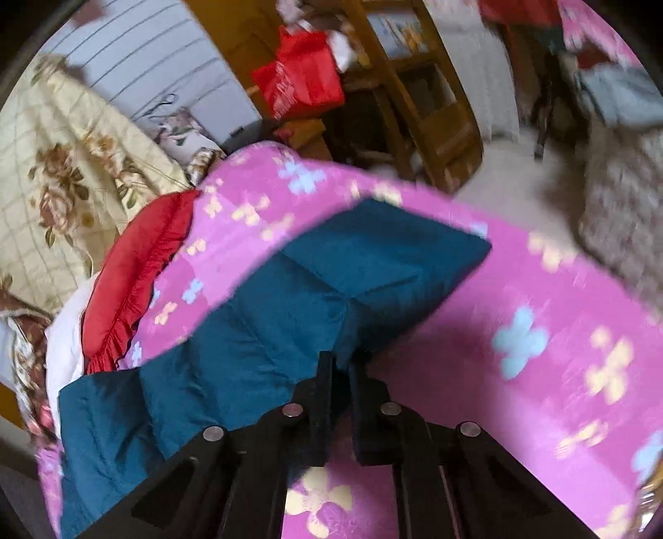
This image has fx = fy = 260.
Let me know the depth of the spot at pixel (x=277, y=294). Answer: Roughly 18.3 cm.
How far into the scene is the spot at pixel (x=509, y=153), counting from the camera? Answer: Roughly 79.6 cm.
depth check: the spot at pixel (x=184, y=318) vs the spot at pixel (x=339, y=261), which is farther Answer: The spot at pixel (x=184, y=318).
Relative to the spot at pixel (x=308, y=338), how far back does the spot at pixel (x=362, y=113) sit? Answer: Roughly 53.1 cm.
